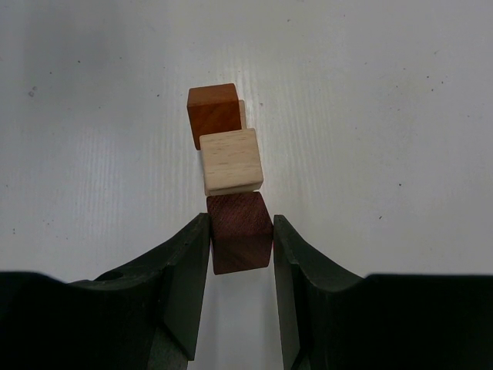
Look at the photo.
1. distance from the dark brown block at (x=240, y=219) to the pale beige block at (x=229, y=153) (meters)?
0.035 m
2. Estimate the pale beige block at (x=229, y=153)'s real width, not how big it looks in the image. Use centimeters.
2.9 cm
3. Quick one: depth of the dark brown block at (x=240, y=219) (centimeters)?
14.7 cm
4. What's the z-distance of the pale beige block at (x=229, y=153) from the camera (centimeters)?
15.7 cm
